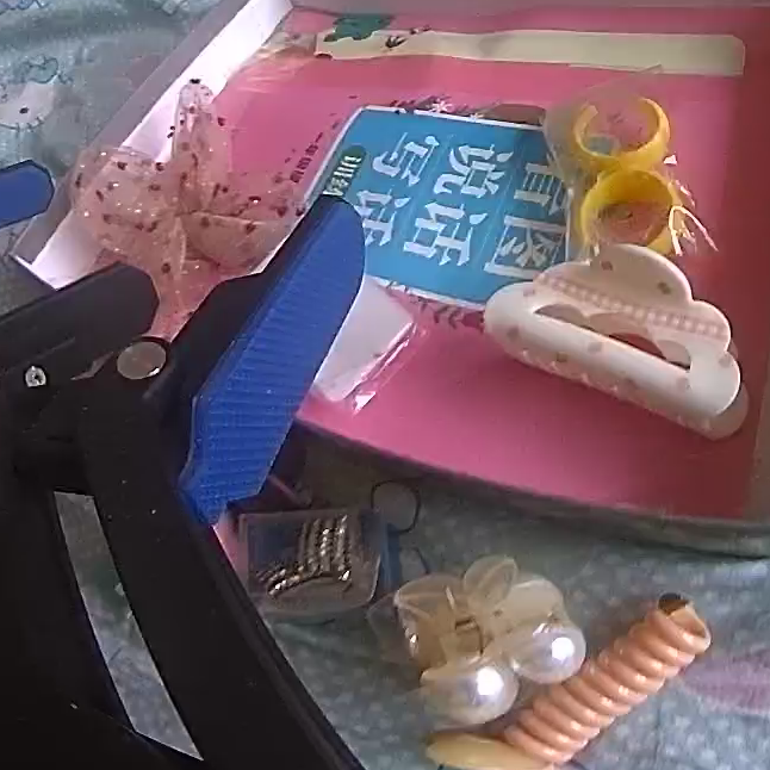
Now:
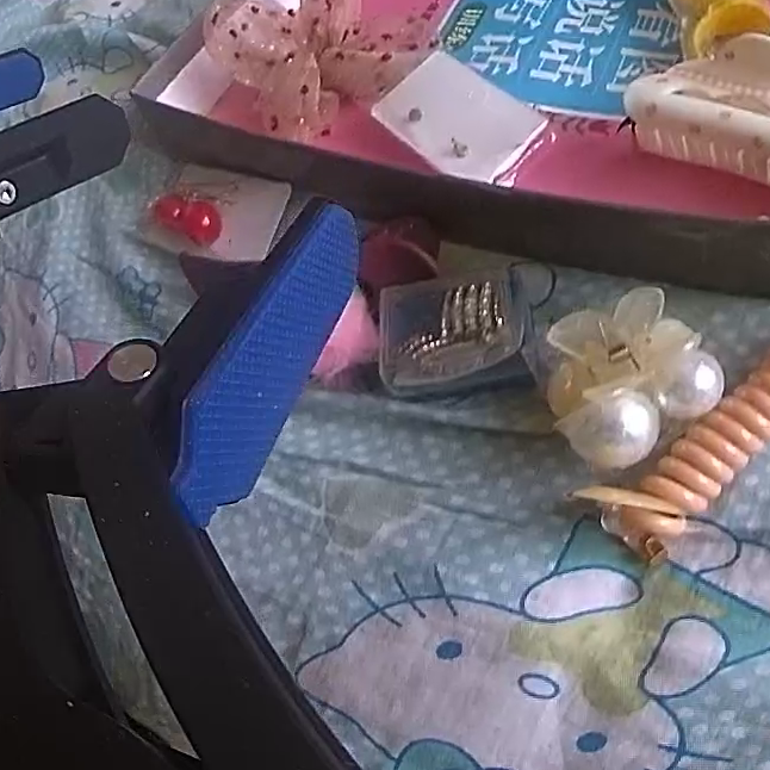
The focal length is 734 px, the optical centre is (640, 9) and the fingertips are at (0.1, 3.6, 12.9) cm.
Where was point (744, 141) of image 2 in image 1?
[617, 378]
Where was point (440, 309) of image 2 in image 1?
[296, 543]
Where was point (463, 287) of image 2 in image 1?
[317, 523]
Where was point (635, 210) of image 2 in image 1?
[485, 481]
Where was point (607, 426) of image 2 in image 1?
[460, 688]
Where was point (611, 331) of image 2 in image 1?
[459, 600]
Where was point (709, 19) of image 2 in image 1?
[598, 190]
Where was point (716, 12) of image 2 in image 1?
[607, 182]
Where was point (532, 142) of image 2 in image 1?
[394, 347]
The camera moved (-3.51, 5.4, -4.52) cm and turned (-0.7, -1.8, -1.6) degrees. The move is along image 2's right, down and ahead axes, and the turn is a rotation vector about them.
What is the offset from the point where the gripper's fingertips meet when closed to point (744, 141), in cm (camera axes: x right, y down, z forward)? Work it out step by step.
Same point in image 1: (617, 378)
Lens distortion: too large to triangulate
Depth ≈ 22.2 cm
Right of the camera = (x - centre x) * depth / focal length = (744 - 640) * 22.2 / 734 = 3.1 cm
Down from the camera = (y - centre y) * depth / focal length = (141 - 9) * 22.2 / 734 = 4.0 cm
From the fingertips = (right, down, depth) - fingertips = (3.1, 4.0, 22.2) - (0.1, 3.6, 12.9) = (3.0, 0.4, 9.3) cm
Between the fingers? no
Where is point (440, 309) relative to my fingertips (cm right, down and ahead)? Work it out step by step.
Same point in image 1: (296, 543)
Lens distortion: too large to triangulate
Depth ≈ 19.1 cm
Right of the camera ≈ -5.7 cm
Down from the camera ≈ 8.5 cm
From the fingertips = (right, down, depth) - fingertips = (-5.7, 8.5, 19.1) - (0.1, 3.6, 12.9) = (-5.8, 4.9, 6.2) cm
Between the fingers? no
